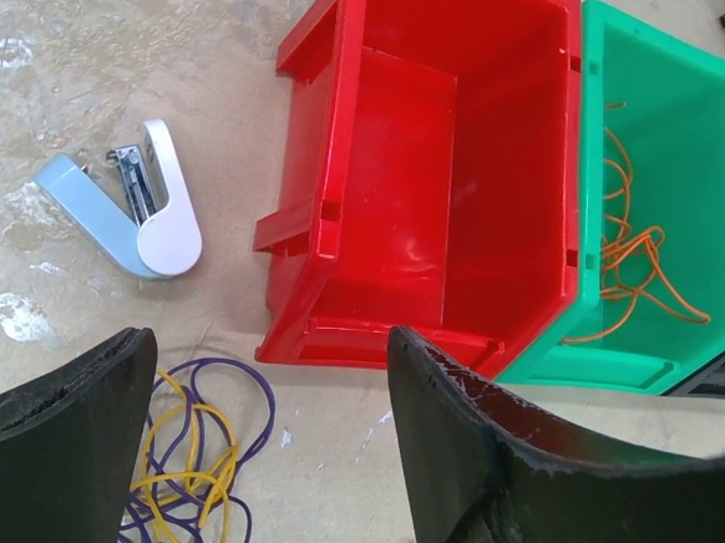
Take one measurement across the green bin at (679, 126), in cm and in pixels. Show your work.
Real size: about 18.2 cm
Edge pixels: (617, 389), (695, 47)
Size in pixels = sqrt((695 - 617)^2 + (389 - 47)^2) = 351 px
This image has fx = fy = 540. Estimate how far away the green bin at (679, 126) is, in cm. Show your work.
Distance from the camera = focal length * real size / size in pixels = 540 * 18.2 / 351 = 28.0 cm
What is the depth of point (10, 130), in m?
0.220
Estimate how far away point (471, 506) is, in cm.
8.0
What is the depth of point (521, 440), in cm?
7.2
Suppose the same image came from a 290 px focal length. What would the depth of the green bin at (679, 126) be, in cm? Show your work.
Distance from the camera = focal length * real size / size in pixels = 290 * 18.2 / 351 = 15.0 cm
